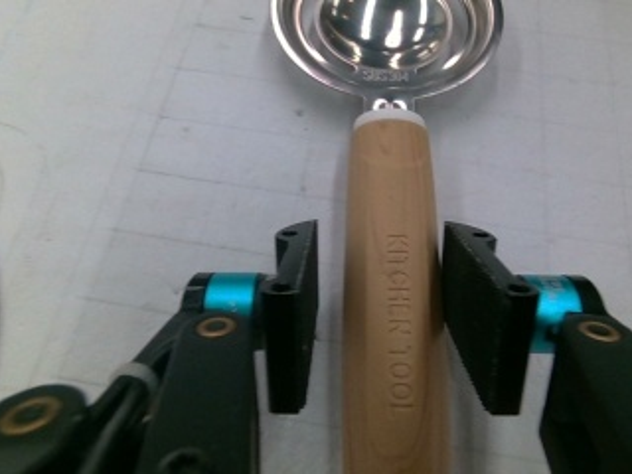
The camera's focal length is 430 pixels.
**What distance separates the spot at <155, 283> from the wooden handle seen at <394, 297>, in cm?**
It's about 6.7 centimetres.

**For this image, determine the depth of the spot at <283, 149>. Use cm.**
Estimated at 13.6 centimetres.

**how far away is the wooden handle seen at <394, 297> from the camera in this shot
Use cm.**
Its depth is about 9.0 centimetres.

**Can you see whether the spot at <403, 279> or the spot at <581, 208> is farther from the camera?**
the spot at <581, 208>

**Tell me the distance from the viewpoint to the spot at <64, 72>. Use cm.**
The depth is 14.9 centimetres.

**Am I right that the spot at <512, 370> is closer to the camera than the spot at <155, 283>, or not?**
yes

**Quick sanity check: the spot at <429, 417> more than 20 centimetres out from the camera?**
no

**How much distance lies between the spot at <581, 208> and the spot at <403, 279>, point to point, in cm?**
It's about 7.6 centimetres.

